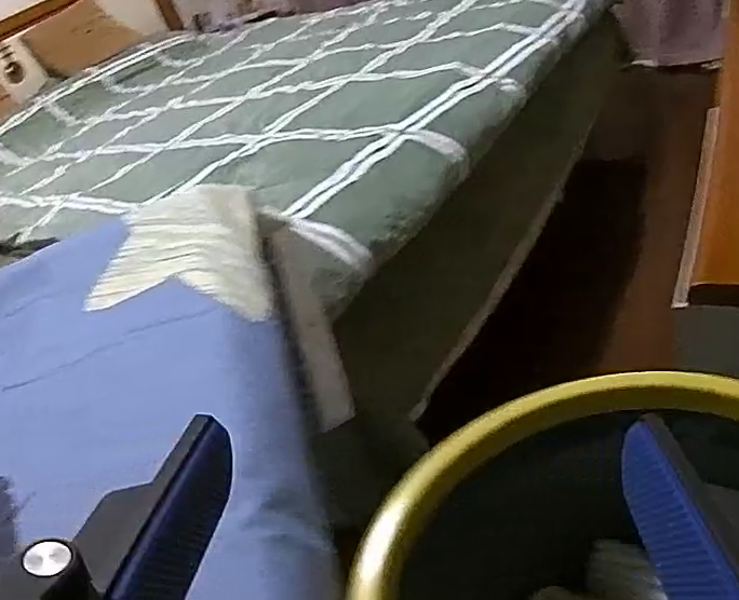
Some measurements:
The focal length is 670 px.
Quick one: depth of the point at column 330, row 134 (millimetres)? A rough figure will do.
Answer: 1165 mm
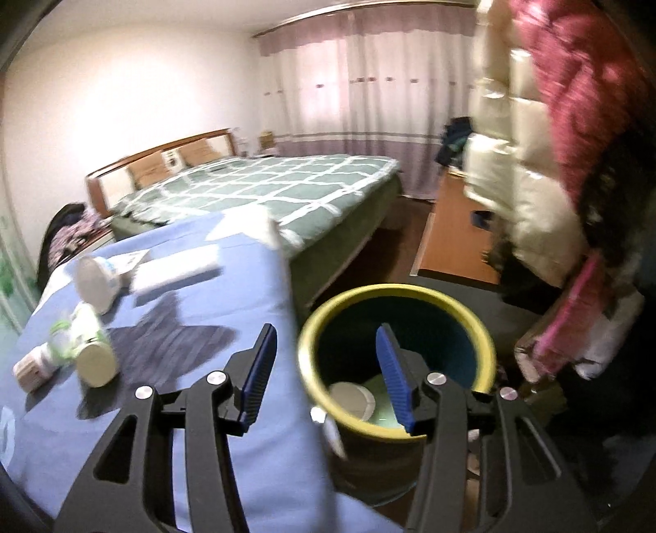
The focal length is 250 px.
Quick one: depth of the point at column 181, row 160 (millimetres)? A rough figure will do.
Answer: 2290 mm
